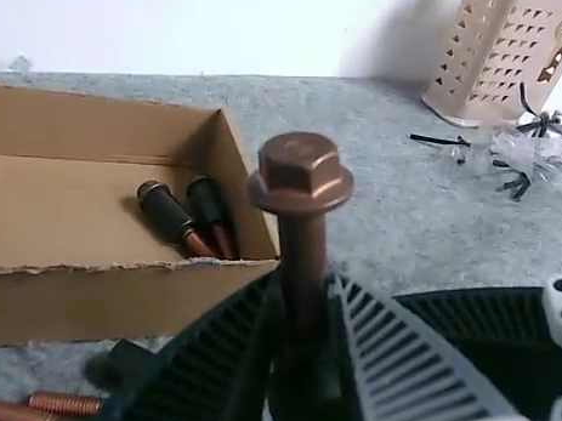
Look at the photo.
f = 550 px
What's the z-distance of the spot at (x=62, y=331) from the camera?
11.6 in.

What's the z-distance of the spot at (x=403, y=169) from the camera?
20.7 in.

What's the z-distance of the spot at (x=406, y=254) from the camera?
16.5 in.

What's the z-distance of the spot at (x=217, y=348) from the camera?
4.2 in.

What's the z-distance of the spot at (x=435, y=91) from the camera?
27.2 in.

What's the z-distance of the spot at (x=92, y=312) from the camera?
11.4 in.

